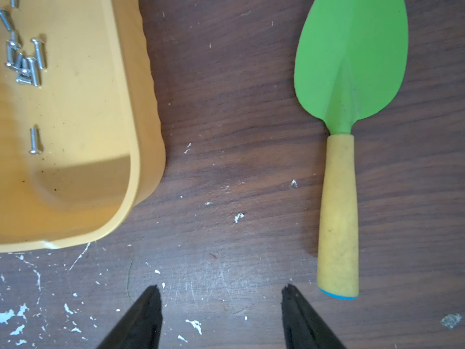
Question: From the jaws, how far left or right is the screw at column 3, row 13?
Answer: Best guess: 199 millimetres left.

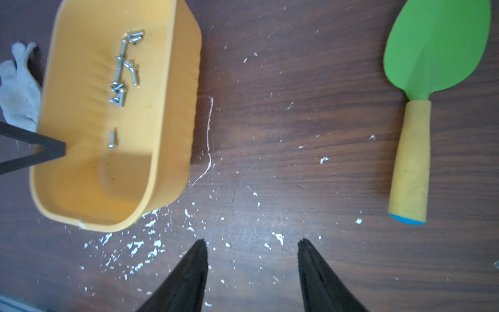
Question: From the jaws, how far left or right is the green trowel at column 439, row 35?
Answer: Best guess: 173 millimetres right.

